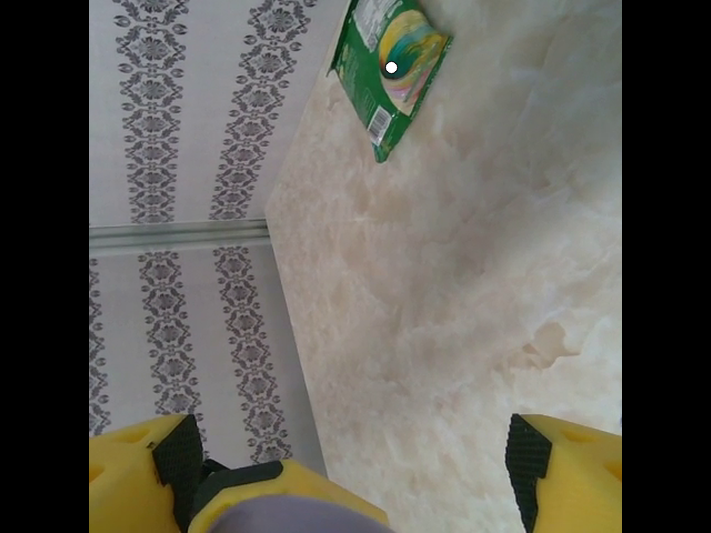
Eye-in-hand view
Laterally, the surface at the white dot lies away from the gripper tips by 4 cm to the right.
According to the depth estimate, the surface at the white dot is 38 cm from the camera.
